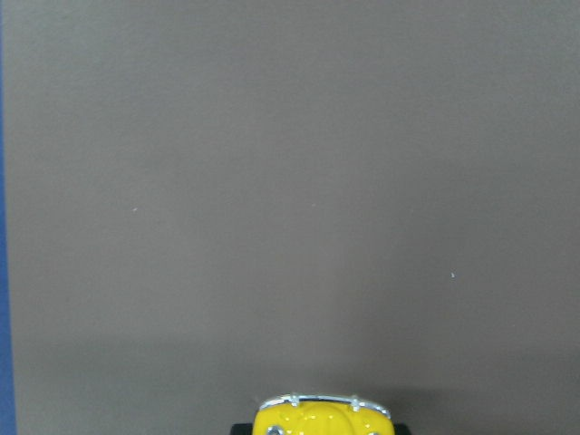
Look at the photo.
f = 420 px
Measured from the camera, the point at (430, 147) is 8.0 in away.
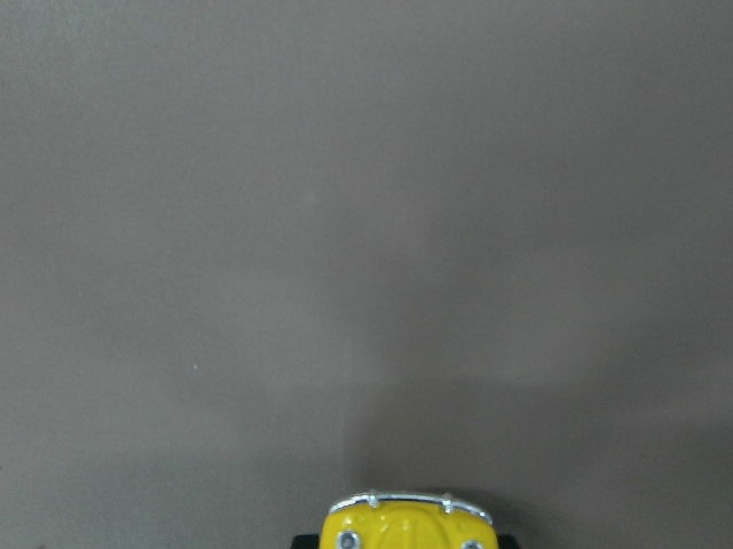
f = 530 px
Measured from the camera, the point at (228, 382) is 6.4 in away.
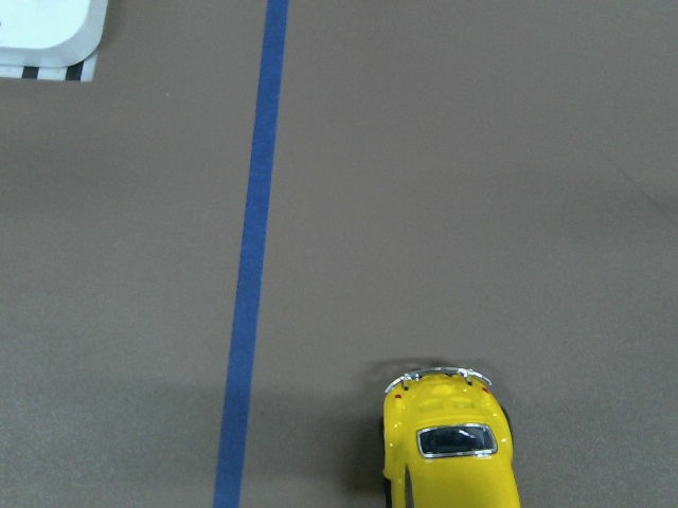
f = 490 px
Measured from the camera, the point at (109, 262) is 8.4 in away.
